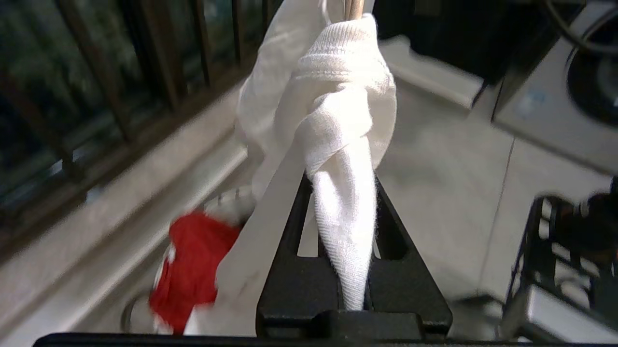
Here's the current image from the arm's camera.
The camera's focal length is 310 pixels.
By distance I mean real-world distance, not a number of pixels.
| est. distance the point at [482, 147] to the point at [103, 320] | 144.3 cm |
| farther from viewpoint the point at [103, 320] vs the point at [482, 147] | The point at [482, 147] |
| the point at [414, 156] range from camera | 123.7 cm |
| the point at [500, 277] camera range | 100.9 cm |
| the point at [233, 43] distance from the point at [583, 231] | 88.5 cm |
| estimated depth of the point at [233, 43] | 88.0 cm |
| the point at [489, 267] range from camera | 102.3 cm |
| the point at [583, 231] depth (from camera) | 50.3 cm |
